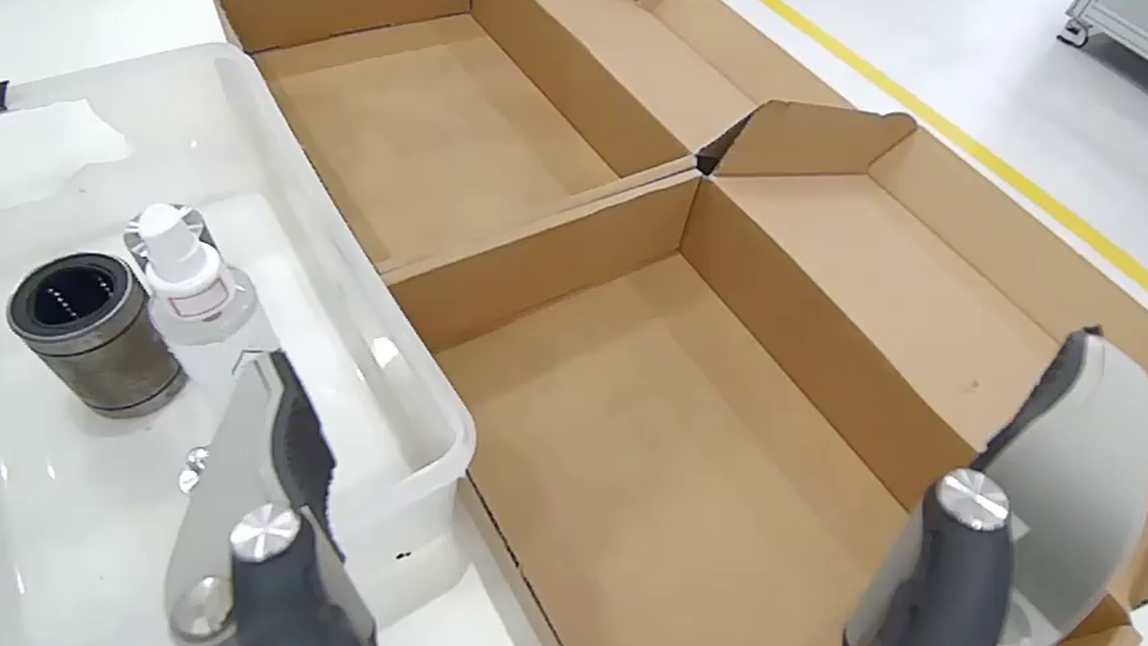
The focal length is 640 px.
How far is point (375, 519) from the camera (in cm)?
22.7
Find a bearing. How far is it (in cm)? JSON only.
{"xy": [95, 333], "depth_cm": 27.1}
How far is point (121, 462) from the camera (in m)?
0.301
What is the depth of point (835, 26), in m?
2.036
